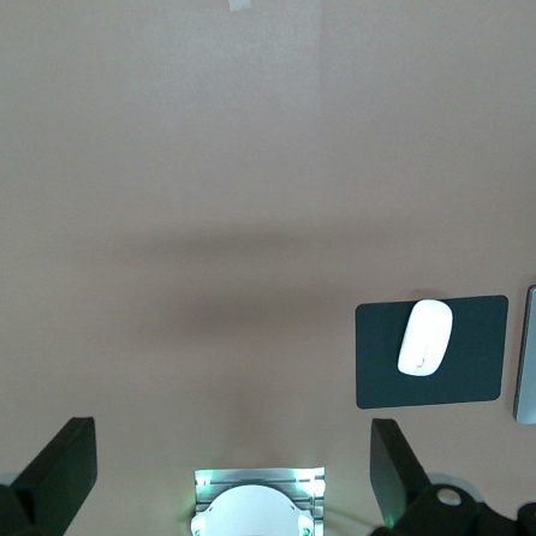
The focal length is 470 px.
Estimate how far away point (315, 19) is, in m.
0.526
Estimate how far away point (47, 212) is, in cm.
58.8
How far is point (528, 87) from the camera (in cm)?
54.8
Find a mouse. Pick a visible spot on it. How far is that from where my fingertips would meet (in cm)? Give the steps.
Where the fingertips would meet: at (234, 428), depth ≈ 16.4 cm
Mouse: at (427, 338), depth ≈ 62.6 cm
Ahead = object depth - fingertip depth = 62.6 - 16.4 = 46.2 cm
Right of the fingertips ≈ 23.1 cm
Down from the fingertips ≈ 5.3 cm
Distance = √(ahead² + right² + down²) = √(46.2² + 23.1² + 5.3²) = 51.9 cm
